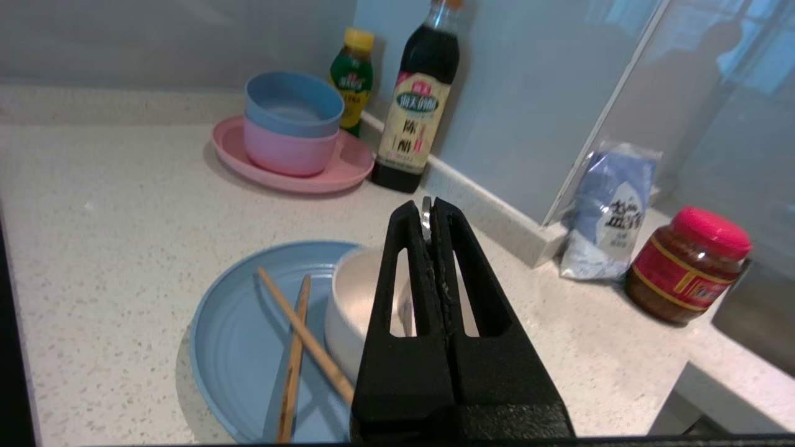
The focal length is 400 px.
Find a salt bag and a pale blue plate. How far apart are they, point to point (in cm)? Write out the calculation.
Salt bag: at (611, 199), depth ≈ 44.5 cm
Pale blue plate: at (241, 336), depth ≈ 27.2 cm
Gap in the image plane ≈ 36.0 cm
Depth gap = 44.5 - 27.2 = 17.3 cm
Straight-line distance = √(gap in the image plane² + depth gap²) = √(36.0² + 17.3²) = 39.9 cm
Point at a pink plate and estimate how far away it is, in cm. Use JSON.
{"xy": [349, 168], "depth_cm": 54.2}
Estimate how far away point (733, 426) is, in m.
0.385
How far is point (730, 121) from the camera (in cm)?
73.8
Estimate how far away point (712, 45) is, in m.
0.511
